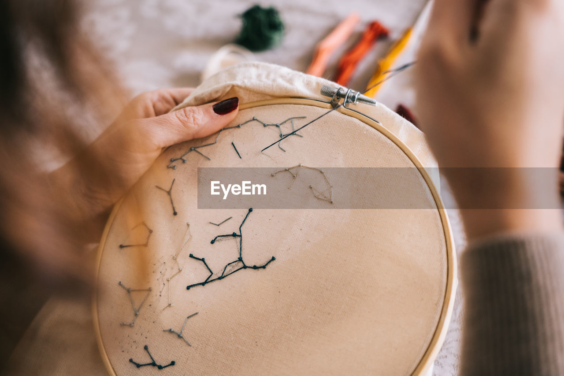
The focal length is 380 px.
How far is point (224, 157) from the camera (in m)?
0.24
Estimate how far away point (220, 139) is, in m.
0.24
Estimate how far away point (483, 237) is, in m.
0.15
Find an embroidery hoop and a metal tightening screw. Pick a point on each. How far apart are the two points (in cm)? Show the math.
Embroidery hoop: at (431, 186), depth: about 20.8 cm
Metal tightening screw: at (344, 93), depth: about 23.4 cm
Offset in the image plane: about 7.2 cm
Depth offset = 23.4 - 20.8 = 2.6 cm
Total distance = sqrt(offset in the image plane^2 + depth offset^2) = sqrt(7.2^2 + 2.6^2) = 7.7 cm
